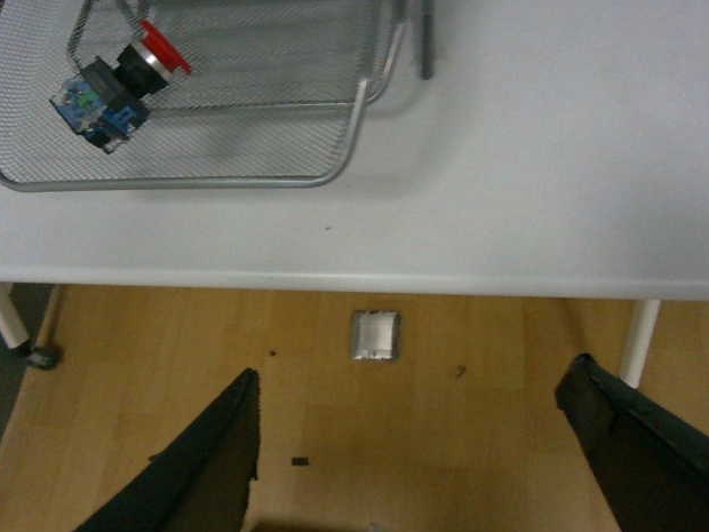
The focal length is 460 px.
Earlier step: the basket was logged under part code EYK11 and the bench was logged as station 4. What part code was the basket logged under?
EYK11

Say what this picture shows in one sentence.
It shows a view past two dark gripper fingers of a white table with a wire mesh basket on it, above a wood floor.

In the actual world, the button at column 114, row 87 is how far from the table leg at column 638, row 333 in inches? Round it.
That's roughly 36 inches.

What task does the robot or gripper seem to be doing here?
Possibly picking or placing items at a basket

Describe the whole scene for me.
A white table fills the upper part of the view, with a metal mesh basket at its left holding a red and black push-button switch. Below the table edge is a wooden floor with a small silver square and a few dark bits on it. Two dark gripper fingers reach in from the bottom corners.

Camera distance of pixel column 492, row 463 in inches? Round it.
The camera is 39 inches from pixel column 492, row 463.

